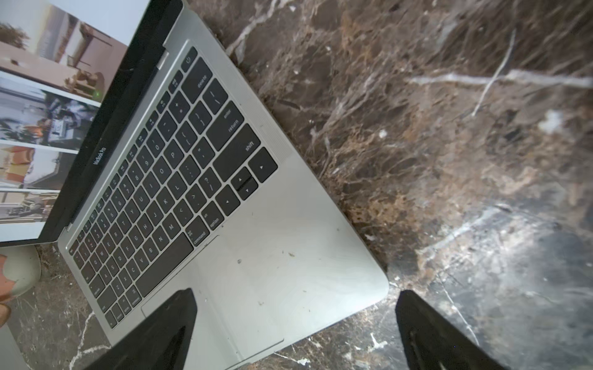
### Compute the depth of the spot at pixel (69, 35) in camera coordinates. Tell me briefly.
About 12.2 centimeters.

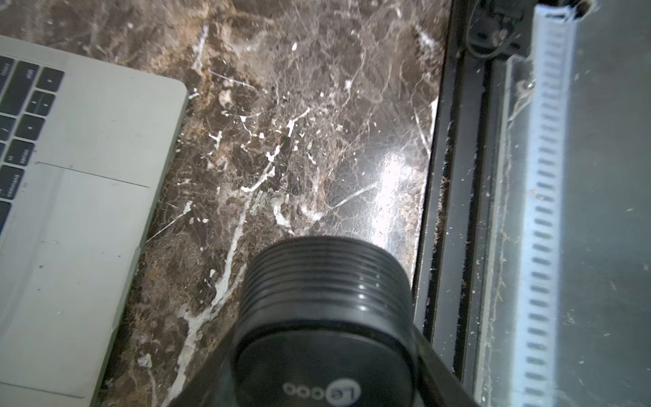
### Compute the depth of the spot at pixel (186, 269) in camera coordinates. Tell me briefly.
About 17.4 centimeters.

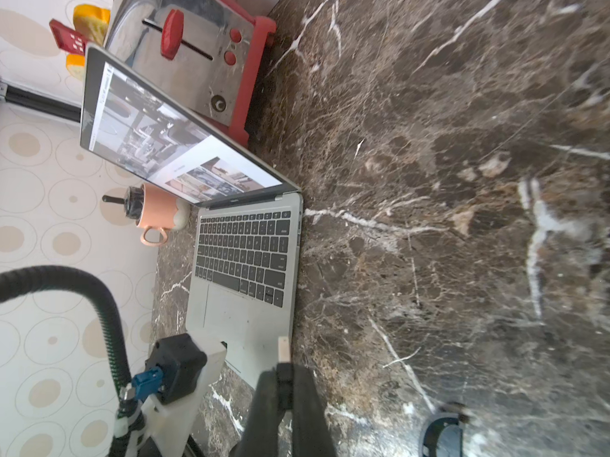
### Compute the depth of the spot at pixel (268, 379) in camera coordinates. Tell me briefly.
About 8.6 centimeters.

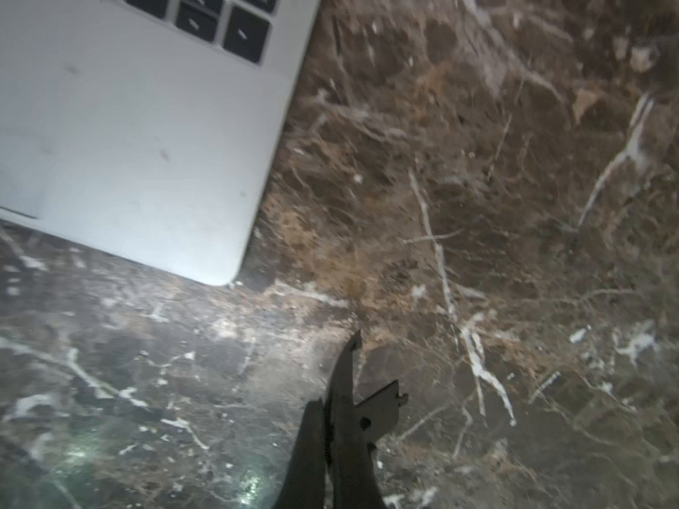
### Compute the depth of the spot at pixel (663, 54) in camera coordinates. Tell me briefly.
About 15.3 centimeters.

